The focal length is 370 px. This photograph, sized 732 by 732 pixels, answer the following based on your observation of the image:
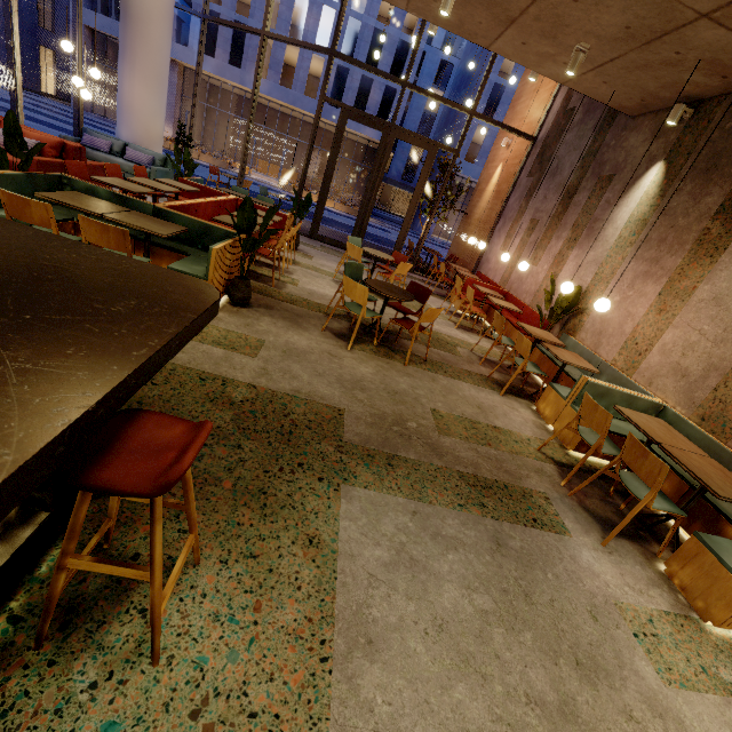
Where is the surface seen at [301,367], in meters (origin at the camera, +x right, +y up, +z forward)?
(-0.71, -0.02, 4.02)

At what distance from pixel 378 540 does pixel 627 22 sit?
640 centimetres

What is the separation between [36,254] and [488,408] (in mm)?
4451

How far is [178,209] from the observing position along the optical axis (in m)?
5.46

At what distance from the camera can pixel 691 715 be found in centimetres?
203

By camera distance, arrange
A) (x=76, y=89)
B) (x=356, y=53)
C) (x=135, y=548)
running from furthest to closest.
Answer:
(x=356, y=53)
(x=76, y=89)
(x=135, y=548)

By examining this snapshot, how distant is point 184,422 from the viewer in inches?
56.2

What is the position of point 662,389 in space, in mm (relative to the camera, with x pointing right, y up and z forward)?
(3855, -305, 4754)

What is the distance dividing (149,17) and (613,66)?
11.0m

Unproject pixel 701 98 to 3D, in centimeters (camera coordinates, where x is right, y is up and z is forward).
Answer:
(494, 393, 539)

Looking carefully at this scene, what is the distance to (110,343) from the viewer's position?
4.00 ft

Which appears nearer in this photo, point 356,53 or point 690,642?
point 690,642

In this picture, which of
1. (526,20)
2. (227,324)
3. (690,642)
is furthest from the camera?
(526,20)

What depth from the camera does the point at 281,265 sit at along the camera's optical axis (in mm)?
7461

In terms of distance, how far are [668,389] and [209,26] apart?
43.9 meters

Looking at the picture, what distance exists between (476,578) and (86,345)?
246cm

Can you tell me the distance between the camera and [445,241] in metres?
36.4

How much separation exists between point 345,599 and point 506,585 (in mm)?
1122

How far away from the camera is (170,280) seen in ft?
6.06

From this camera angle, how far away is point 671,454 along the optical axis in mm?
3252

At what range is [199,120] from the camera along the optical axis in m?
35.3

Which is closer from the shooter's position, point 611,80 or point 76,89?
point 611,80

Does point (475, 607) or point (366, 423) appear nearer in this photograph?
point (475, 607)
